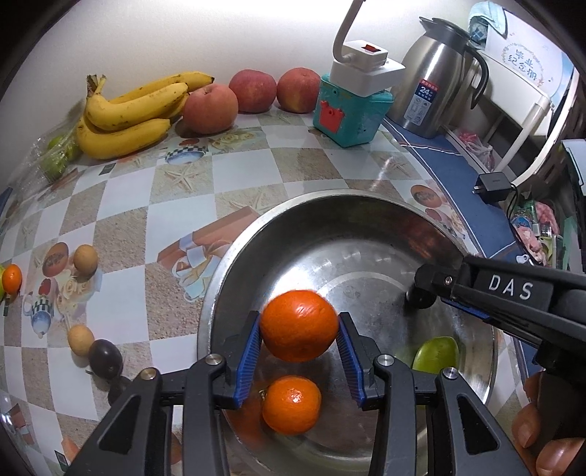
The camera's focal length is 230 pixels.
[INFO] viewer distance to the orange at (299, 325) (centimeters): 10
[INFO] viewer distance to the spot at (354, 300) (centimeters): 17
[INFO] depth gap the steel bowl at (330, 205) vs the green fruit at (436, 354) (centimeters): 5
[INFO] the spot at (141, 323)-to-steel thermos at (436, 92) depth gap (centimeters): 13
